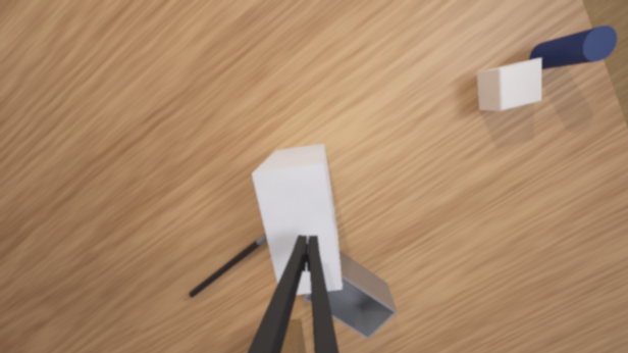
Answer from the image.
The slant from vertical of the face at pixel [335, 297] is 1°.
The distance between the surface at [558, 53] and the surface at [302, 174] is 248 millimeters.
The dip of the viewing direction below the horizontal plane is 74°.
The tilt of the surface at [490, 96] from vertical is 0°.
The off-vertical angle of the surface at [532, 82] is 90°.
